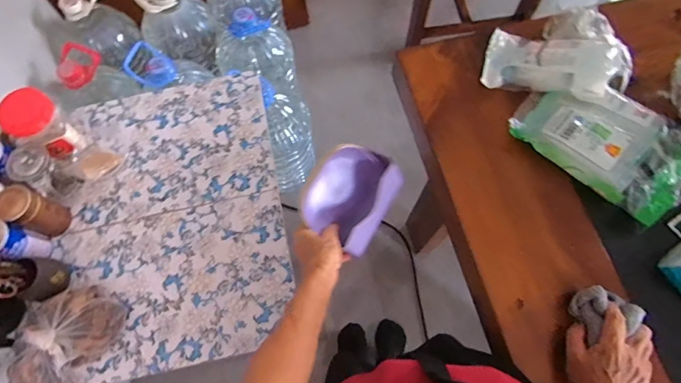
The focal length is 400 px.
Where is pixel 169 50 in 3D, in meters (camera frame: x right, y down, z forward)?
(-0.518, -0.424, 1.197)

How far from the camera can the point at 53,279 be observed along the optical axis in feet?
2.280

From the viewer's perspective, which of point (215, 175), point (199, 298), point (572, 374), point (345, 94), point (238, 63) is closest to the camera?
point (572, 374)

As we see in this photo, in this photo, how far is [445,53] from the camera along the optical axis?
27.51 inches

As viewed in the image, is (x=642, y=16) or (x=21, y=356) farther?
(x=642, y=16)

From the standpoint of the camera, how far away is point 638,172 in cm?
59.5

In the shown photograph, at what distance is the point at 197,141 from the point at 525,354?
0.709m

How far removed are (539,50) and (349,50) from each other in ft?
4.093

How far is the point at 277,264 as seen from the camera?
75.3 cm

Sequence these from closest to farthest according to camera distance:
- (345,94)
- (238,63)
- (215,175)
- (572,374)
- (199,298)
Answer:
(572,374), (199,298), (215,175), (238,63), (345,94)

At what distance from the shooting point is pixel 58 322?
2.163 ft

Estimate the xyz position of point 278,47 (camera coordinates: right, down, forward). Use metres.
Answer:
(-0.179, -0.415, 1.154)

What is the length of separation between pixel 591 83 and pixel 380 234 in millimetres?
855

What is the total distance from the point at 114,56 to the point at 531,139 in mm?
1148

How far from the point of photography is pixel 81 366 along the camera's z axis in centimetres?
69.0

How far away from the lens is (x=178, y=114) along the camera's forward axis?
863mm

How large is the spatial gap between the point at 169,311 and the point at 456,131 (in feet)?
1.976

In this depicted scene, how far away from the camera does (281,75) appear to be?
1.170m

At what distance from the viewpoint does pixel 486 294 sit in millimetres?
587

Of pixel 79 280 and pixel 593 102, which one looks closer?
pixel 593 102

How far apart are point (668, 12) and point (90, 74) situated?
1.272 meters

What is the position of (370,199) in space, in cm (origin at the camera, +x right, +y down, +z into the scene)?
(4.2, 1.1, 57.4)

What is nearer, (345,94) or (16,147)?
(16,147)
